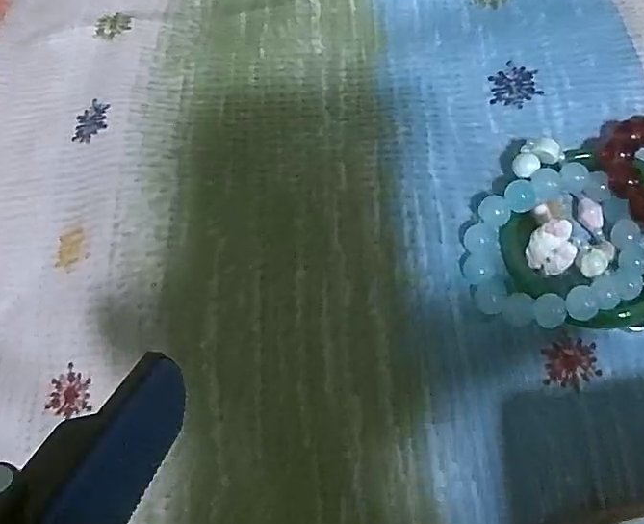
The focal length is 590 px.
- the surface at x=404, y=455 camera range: 7.3 in.
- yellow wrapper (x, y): Yellow wrapper not found.
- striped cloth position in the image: x=300, y=41
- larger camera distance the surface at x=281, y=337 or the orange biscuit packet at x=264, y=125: No orange biscuit packet visible.
